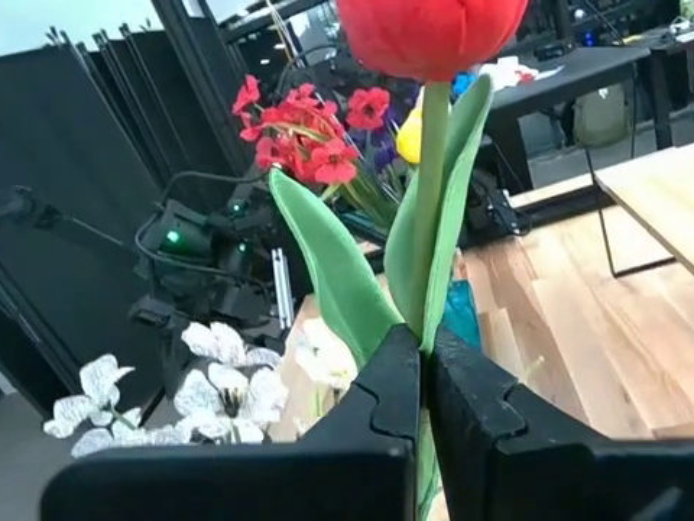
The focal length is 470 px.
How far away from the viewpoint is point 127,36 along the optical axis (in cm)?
255.3

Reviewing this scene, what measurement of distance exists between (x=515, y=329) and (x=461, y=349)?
1.726ft

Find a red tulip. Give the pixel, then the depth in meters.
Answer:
(434, 29), 0.082 meters

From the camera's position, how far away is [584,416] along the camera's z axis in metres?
0.417

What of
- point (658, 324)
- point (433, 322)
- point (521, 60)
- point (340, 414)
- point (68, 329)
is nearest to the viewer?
point (340, 414)

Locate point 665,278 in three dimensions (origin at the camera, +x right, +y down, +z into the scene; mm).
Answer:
(392, 22, 540)

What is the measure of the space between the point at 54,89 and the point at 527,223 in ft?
7.536

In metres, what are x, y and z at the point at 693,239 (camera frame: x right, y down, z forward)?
(0.271, -0.016, 0.341)

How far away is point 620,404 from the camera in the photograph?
41.1 centimetres

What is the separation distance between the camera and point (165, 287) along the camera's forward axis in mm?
553

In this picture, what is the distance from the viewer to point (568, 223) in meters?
0.765

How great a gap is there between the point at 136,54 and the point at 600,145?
2920 mm

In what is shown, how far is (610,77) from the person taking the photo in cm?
106.3

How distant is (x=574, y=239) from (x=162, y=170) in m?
2.448

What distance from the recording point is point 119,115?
2.486 metres

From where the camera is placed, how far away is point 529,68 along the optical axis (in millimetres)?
1260

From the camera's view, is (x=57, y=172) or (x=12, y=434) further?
(x=12, y=434)

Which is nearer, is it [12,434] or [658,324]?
[658,324]
